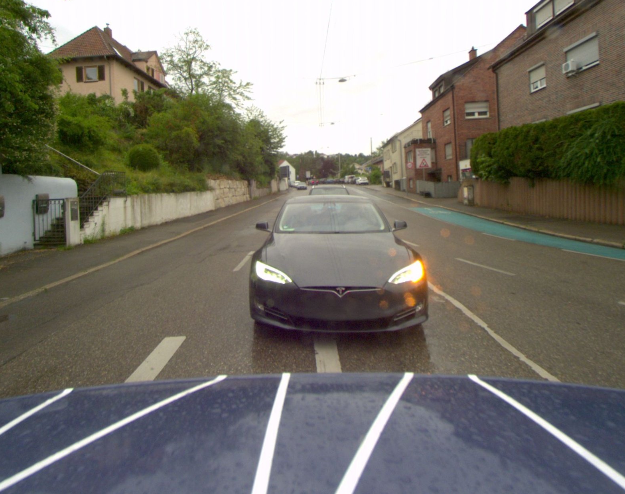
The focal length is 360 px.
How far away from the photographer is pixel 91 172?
43.1 ft

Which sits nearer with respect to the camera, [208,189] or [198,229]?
[198,229]

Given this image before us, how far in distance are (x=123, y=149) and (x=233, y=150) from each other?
15.1 meters

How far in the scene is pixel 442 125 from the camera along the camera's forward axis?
3172 centimetres

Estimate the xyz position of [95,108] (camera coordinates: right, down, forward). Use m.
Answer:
(-15.27, -9.62, 23.27)

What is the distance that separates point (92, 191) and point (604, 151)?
53.6 ft

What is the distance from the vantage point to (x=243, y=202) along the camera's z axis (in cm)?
3197

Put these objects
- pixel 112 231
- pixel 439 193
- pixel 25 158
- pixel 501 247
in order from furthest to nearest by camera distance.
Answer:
pixel 439 193 > pixel 112 231 > pixel 501 247 > pixel 25 158

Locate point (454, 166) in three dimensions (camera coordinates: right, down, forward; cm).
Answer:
(1133, -662, 2951)

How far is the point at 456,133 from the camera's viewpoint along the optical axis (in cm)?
2827

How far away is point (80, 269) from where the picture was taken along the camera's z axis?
27.1 feet

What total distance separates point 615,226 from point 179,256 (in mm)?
13685

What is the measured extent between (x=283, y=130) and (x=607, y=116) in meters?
43.3

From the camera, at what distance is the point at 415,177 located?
34.4 meters

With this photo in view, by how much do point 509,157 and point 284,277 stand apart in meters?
15.5

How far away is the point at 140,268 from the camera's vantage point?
27.6ft

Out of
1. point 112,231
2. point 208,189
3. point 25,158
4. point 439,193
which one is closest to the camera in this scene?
point 25,158

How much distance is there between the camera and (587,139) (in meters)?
12.3

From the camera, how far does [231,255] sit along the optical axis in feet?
30.5

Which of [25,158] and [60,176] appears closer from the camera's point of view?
[25,158]

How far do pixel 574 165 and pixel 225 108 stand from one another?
2363 centimetres

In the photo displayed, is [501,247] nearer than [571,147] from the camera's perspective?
Yes

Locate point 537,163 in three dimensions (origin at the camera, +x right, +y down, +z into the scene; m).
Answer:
(8.68, -3.34, 14.50)
